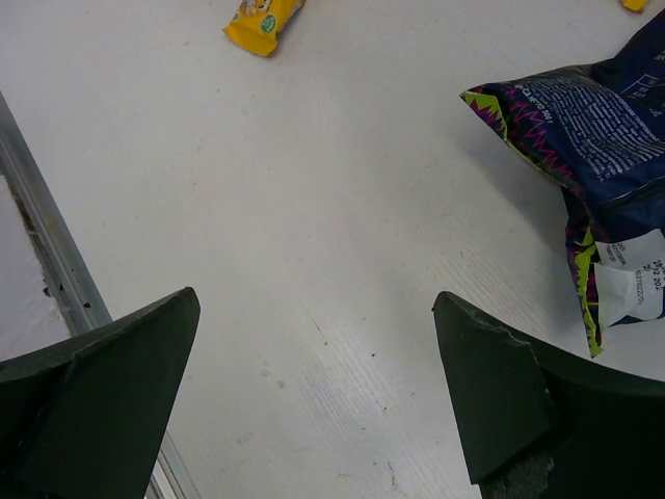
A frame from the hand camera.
TCP lateral offset to the crinkly dark blue snack bag located at [587, 124]: Right 13.9 cm.
the yellow candy packet located at [255, 26] sideways distance from gripper: Left 6.4 cm.
forward gap from fingertips along the gripper's axis to the crinkly dark blue snack bag located at [587, 124]: 10.7 cm.
